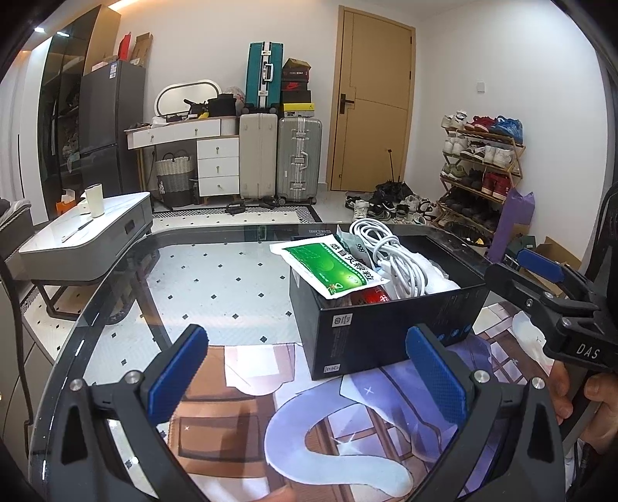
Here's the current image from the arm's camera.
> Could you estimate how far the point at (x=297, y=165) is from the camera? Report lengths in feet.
5.9 ft
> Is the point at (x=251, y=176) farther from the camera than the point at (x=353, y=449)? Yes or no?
yes
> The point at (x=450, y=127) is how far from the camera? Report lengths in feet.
4.6 ft
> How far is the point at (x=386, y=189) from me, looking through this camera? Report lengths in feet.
7.4 ft
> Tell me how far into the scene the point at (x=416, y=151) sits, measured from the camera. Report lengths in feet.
7.3 ft
